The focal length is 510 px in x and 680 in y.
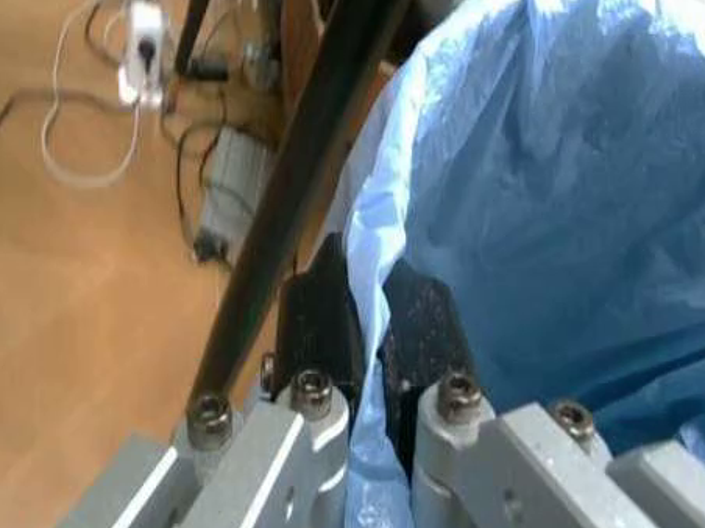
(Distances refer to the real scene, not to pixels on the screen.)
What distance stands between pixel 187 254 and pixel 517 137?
3.086ft

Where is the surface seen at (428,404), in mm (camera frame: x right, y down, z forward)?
(12, 17, 84)

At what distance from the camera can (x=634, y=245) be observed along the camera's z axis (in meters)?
0.207

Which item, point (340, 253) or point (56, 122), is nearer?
point (340, 253)

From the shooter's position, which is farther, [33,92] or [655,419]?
[33,92]

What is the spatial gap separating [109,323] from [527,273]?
84.6 cm

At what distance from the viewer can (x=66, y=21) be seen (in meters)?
1.195

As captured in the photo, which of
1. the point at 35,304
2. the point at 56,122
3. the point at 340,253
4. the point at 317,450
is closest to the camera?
the point at 317,450

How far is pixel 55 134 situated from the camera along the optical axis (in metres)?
1.020

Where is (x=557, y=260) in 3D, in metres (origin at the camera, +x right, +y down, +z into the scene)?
(0.083, -0.001, 0.210)

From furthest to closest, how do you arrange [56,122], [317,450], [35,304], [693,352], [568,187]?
[56,122] > [35,304] > [693,352] > [568,187] > [317,450]

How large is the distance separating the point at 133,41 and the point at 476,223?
109.6 centimetres

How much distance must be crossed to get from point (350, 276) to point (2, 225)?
100.3 centimetres

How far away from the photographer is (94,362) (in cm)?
83.4

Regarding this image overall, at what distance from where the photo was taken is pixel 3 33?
1091mm

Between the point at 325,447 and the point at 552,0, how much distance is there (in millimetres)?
117

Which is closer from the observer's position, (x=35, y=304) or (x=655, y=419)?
(x=655, y=419)

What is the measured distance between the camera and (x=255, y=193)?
111.9 centimetres

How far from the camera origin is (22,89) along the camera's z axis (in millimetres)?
1039

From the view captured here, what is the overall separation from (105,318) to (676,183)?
89.8cm

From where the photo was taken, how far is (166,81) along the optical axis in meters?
1.203

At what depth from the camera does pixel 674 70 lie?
0.549ft

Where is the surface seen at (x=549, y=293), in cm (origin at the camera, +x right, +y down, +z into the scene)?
(8.3, 0.9, 21.9)
